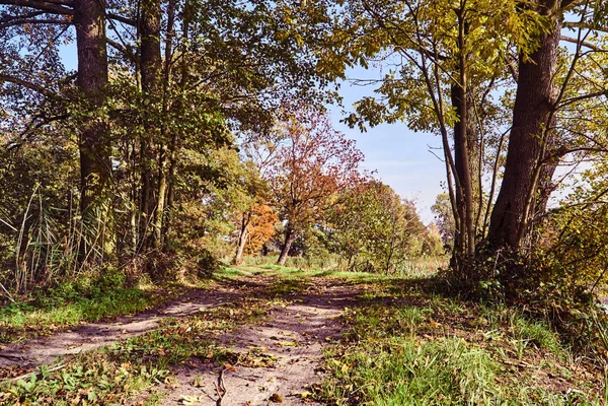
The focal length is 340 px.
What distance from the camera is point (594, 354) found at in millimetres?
3734

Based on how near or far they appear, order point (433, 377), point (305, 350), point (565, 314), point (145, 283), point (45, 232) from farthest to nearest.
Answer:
point (145, 283)
point (45, 232)
point (565, 314)
point (305, 350)
point (433, 377)

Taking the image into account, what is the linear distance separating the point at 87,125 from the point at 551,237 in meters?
7.84

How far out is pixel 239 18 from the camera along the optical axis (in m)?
6.95

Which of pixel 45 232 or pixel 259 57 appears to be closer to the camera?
pixel 45 232

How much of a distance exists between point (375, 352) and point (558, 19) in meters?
4.91

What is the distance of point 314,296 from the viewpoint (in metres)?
6.54

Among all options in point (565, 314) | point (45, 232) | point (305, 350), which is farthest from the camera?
point (45, 232)

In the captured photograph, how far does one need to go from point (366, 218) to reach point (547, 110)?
28.6 ft

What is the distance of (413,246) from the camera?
14016 millimetres

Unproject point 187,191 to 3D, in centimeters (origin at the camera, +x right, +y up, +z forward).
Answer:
(-293, 29, 866)

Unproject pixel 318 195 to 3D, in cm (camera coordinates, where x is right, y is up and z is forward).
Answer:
(73, 38, 1705)

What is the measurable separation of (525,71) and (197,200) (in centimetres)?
1154

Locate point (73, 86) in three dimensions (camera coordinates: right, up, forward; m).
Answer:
(-4.46, 2.24, 6.62)

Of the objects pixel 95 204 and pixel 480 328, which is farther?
pixel 95 204

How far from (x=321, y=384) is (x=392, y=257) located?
34.6ft

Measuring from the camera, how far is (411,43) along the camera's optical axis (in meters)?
5.27

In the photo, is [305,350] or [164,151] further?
[164,151]

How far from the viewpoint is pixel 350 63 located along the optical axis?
5.36 m

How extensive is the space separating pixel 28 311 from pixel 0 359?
4.96 ft

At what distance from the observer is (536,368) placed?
3.02m

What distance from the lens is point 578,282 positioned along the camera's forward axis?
15.8ft

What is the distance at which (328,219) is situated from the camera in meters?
15.9
